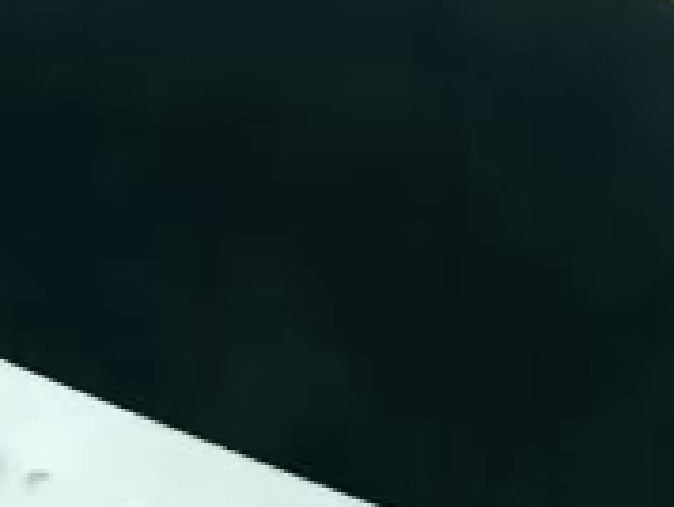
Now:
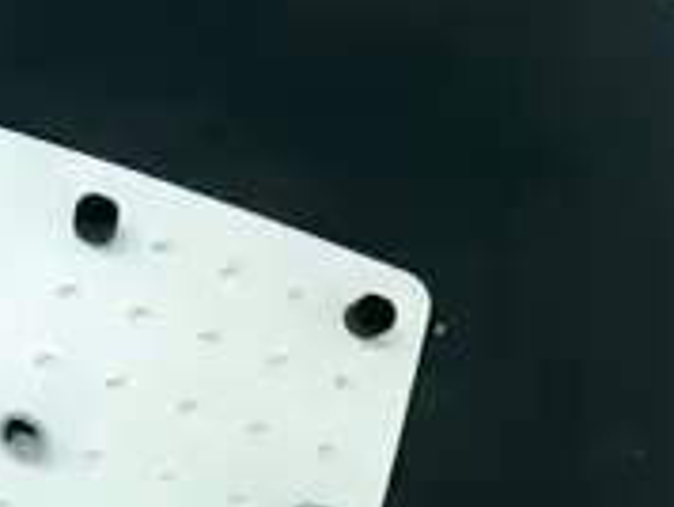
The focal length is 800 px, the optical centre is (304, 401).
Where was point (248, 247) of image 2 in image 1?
[161, 482]
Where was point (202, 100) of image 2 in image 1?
[127, 256]
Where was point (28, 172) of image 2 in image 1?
out of view
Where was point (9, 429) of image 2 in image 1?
out of view
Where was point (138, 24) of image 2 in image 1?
[52, 148]
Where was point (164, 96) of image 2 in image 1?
[75, 251]
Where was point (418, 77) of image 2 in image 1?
[448, 212]
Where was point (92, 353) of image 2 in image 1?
out of view
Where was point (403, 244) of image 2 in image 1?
[408, 466]
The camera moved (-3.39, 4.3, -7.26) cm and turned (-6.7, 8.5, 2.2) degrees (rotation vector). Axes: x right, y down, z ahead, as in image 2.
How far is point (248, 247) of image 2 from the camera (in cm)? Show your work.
In image 1: (161, 482)
Lens distortion: small
With the camera's turn undone = (161, 482) rotated by (6.7, -8.5, -2.2) degrees = (37, 397)
Disparity in x = 37 - 248 = -211 px
Pixels from centre = 37 - 304 = -267 px
Depth = (focal length × move right - pixels from centre × move ahead) / disparity = (800 × (-3.39) - (-267) × (-7.26)) / (-211) = (-2712 - 1938.42) / (-211) = -4650.42 / (-211) = 22.0 cm
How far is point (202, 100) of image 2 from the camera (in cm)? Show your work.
In image 1: (127, 256)
Lens distortion: too large to triangulate
Depth by eye ≈ 23.2 cm
